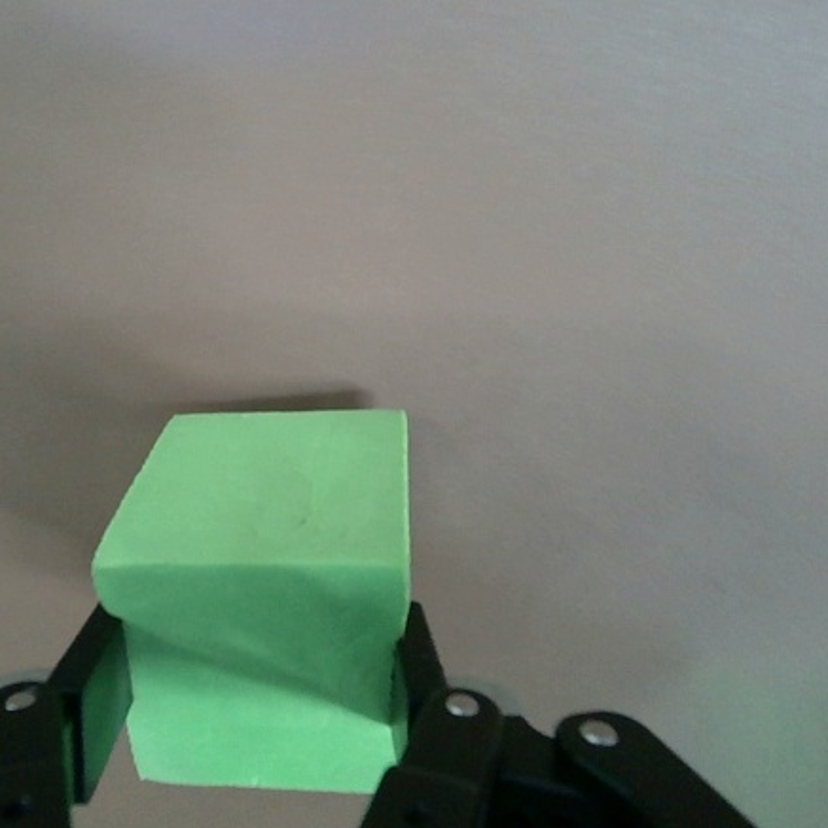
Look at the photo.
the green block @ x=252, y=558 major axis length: 8 centimeters.
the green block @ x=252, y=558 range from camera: 13 centimeters.
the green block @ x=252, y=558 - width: 6 centimeters.
